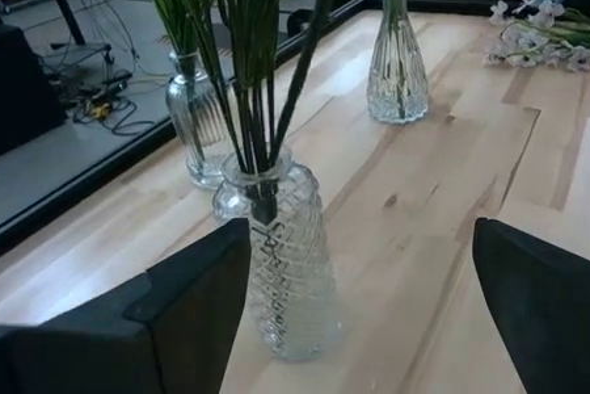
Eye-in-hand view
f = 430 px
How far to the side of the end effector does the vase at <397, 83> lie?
65 mm right

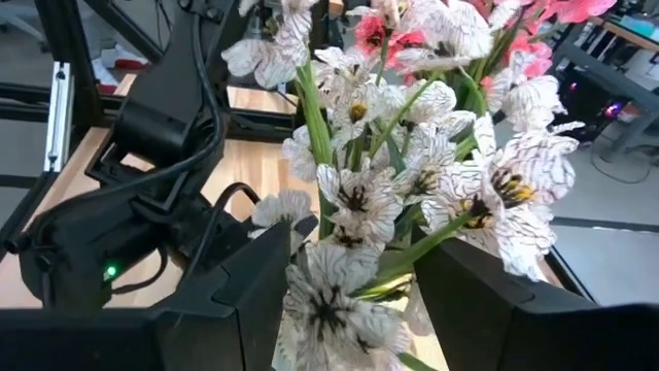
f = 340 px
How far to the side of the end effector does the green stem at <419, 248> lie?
16 mm right

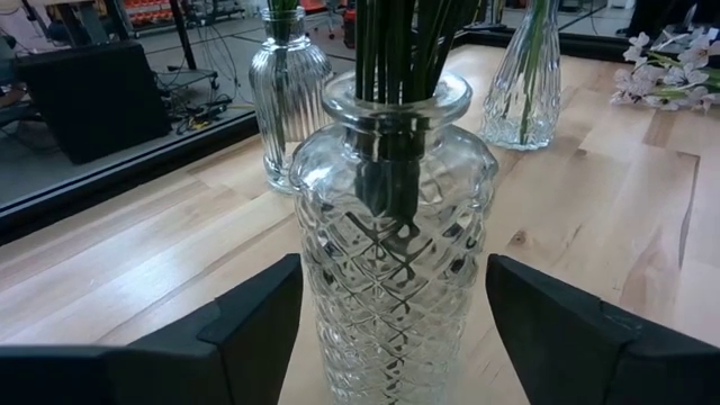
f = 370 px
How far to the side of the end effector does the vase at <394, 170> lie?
3 mm left

